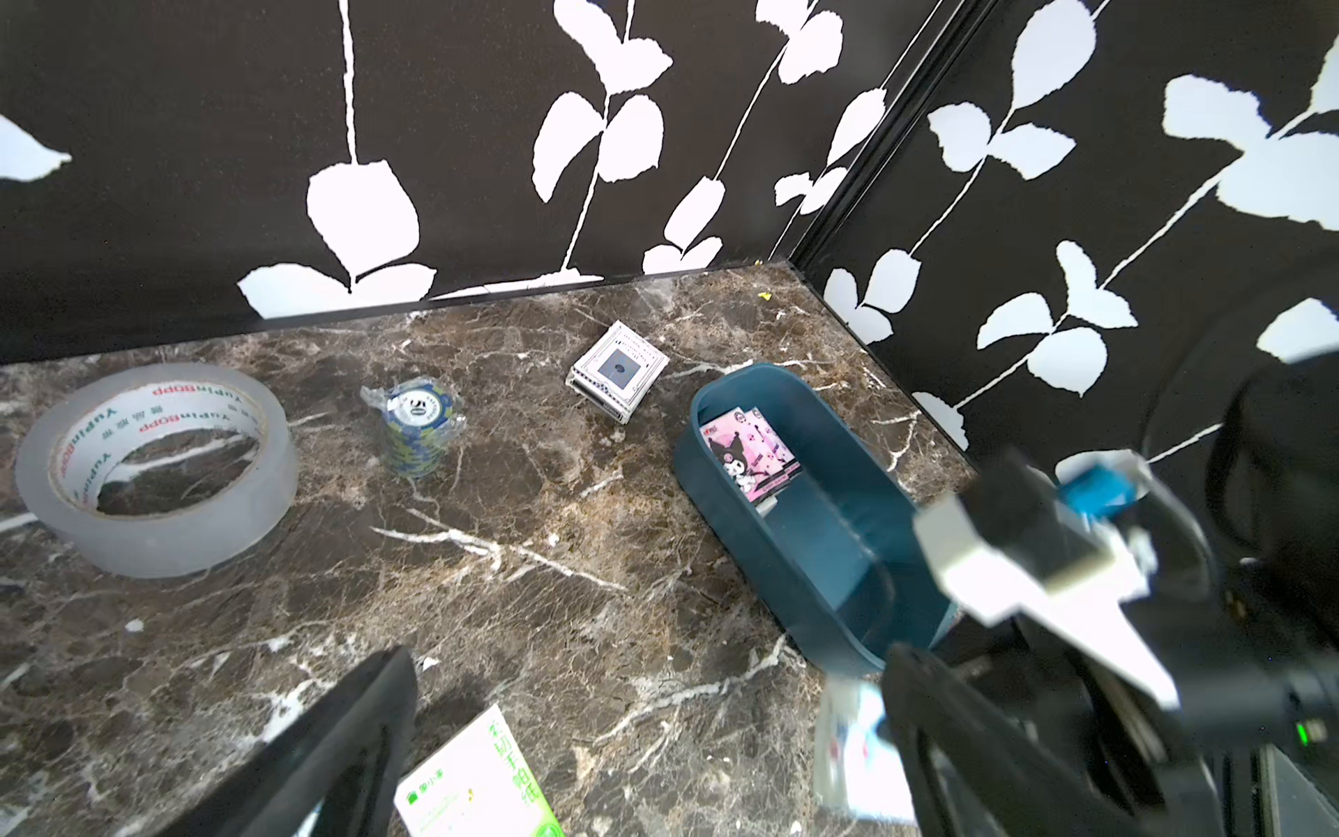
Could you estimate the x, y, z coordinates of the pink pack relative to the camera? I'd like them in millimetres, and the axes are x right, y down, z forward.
(79, 36, 383)
